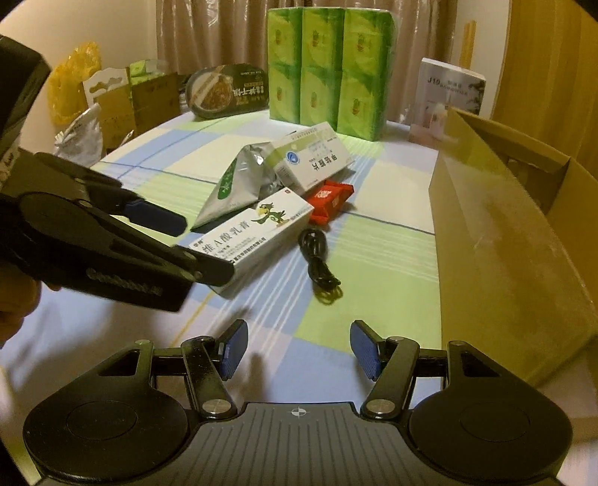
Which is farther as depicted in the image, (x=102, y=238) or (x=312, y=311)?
(x=312, y=311)

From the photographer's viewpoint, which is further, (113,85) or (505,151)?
(113,85)

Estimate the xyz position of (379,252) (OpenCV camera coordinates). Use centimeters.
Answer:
(7.9, -0.7, 26.2)

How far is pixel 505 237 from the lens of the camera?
4.59 inches

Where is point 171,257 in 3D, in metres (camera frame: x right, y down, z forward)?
(-0.060, -0.001, 0.124)

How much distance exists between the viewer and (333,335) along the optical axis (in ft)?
0.636

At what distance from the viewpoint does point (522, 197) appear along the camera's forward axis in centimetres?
10.1

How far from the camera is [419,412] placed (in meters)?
0.049

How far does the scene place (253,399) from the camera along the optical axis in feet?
0.511

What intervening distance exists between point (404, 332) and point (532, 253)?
0.405 ft

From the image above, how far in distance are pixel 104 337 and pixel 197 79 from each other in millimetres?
570

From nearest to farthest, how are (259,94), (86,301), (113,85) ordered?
(86,301) < (259,94) < (113,85)

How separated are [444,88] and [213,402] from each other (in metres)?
0.576

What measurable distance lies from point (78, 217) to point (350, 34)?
499mm

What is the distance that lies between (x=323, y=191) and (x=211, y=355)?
0.237 m

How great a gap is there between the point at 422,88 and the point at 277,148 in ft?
1.165

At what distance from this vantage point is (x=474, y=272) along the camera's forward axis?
0.154 metres

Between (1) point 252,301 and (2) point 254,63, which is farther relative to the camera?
(2) point 254,63

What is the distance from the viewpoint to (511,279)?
0.343ft

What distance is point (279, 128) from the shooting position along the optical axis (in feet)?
1.695

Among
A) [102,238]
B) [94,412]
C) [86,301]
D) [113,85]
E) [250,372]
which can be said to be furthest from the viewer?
[113,85]

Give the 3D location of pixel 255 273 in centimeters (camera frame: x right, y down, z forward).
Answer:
(-3.5, 1.2, 23.5)

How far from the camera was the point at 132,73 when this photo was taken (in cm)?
105.8
